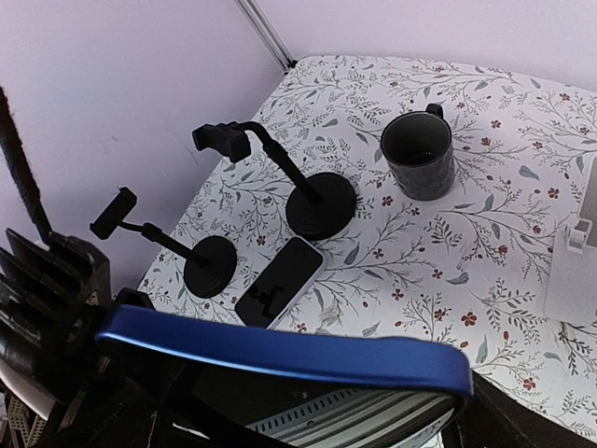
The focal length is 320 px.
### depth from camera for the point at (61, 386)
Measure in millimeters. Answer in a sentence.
Seen from the camera, the point at (61, 386) lies at a depth of 65 mm.

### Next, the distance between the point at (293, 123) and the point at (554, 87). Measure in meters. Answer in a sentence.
The distance separating the point at (293, 123) and the point at (554, 87) is roughly 0.496 m.

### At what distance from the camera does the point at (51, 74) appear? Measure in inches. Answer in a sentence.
In this image, the depth of the point at (51, 74) is roughly 15.9 in.

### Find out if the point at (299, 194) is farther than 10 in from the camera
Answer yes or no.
Yes.

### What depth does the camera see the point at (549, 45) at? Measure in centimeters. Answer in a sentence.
From where the picture was taken, the point at (549, 45) is about 34.4 cm away.

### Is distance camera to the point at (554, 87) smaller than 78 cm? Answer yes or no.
Yes.

